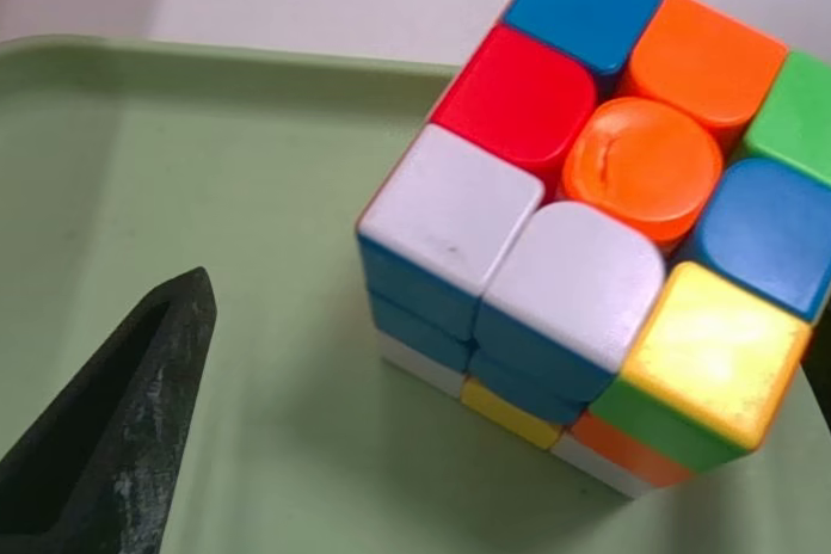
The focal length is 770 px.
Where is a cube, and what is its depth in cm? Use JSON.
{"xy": [697, 145], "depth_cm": 10.3}
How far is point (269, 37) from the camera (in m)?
0.179
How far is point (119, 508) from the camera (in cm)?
8.3
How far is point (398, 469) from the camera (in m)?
0.144
